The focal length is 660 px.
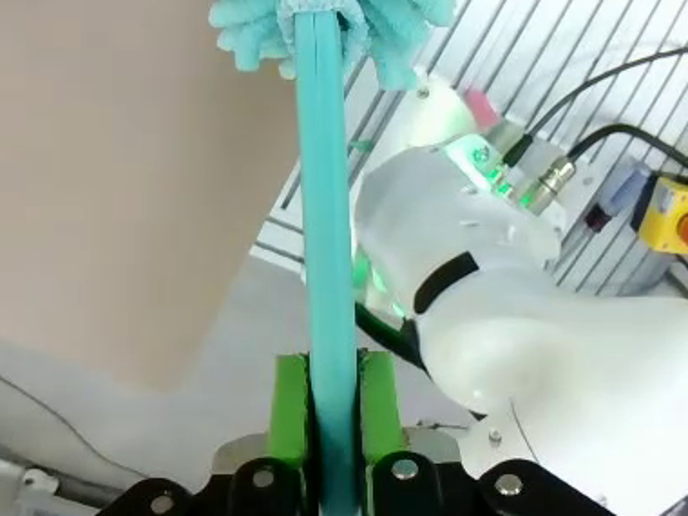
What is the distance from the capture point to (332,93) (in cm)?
13.1

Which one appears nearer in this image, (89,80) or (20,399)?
(89,80)

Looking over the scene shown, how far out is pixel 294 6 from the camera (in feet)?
0.406

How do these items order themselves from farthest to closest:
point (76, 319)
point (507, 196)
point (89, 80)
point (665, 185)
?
point (665, 185)
point (507, 196)
point (76, 319)
point (89, 80)

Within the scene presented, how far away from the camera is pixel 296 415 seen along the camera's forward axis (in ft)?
0.410

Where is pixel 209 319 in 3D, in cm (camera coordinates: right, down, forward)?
(-10.7, 5.0, 51.7)

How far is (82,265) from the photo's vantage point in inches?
18.65

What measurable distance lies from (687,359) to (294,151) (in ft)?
0.945

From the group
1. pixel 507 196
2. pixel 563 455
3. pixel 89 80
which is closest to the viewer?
pixel 563 455

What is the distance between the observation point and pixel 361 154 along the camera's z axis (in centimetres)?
60.9

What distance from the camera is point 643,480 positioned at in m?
0.311

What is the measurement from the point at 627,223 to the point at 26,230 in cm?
61.2

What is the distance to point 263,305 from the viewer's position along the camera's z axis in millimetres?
1574

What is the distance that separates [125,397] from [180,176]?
1371 millimetres

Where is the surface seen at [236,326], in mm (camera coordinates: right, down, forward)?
(-262, 171, 1593)

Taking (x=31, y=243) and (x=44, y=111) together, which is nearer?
(x=44, y=111)

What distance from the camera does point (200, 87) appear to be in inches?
16.48

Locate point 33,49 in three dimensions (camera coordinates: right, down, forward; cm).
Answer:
(-20.4, -13.5, 38.4)

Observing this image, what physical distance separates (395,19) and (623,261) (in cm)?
67.8

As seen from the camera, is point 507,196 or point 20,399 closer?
point 507,196

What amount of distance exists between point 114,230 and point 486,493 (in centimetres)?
41.4

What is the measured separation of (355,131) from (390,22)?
469 millimetres

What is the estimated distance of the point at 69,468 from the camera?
1780mm
